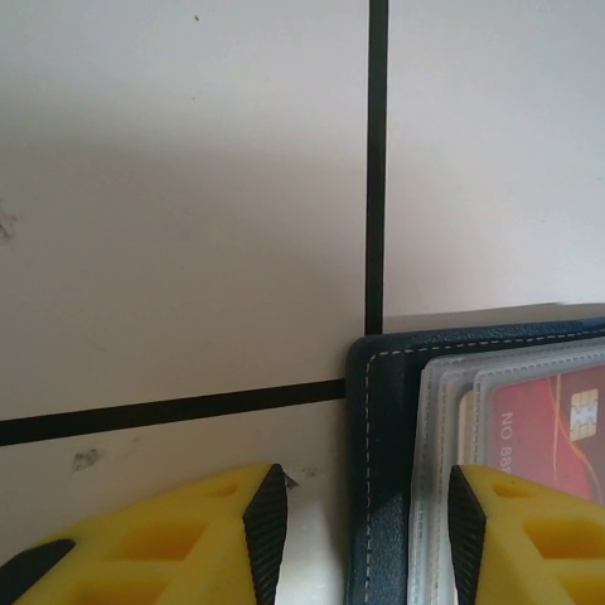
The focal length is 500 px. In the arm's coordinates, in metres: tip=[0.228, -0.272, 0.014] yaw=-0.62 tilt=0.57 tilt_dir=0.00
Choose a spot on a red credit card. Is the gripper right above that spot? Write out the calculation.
Red credit card: pixel (575, 429)
Spot straight below the gripper: (364, 484)
Offset right in the image ~ 0.047 m
Offset up in the image ~ 0.004 m
Image right, in the arm's axes = (cos(yaw), sin(yaw)) = (cos(-0.62), sin(-0.62)) = (0.814, -0.581)
Image up, in the arm's axes = (-sin(yaw), cos(yaw)) = (0.581, 0.814)
Move = offset right * image right + offset up * image up = 0.047 * (0.814, -0.581) + 0.004 * (0.581, 0.814) = (0.041, -0.024) m
Goal = tip + move = (0.228, -0.272) + (0.041, -0.024) = (0.269, -0.296) m
Distance to move = sqrt(0.041**2 + (-0.024)**2) = 0.048 m
Lined up (within 0.02 m)? 0.048 >= 0.02, so no
